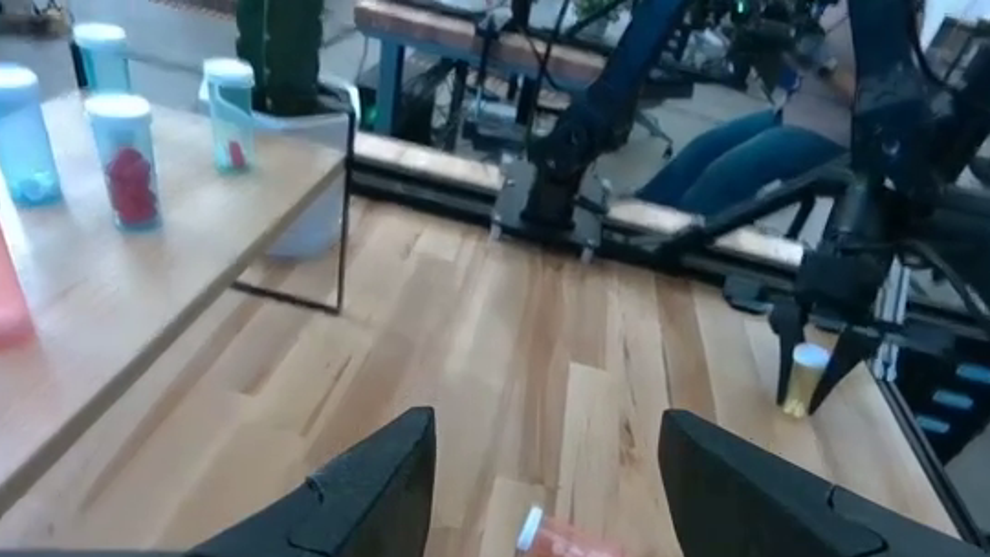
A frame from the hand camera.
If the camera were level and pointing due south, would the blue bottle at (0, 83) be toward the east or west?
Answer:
east
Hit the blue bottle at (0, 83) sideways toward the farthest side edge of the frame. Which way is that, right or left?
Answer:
right
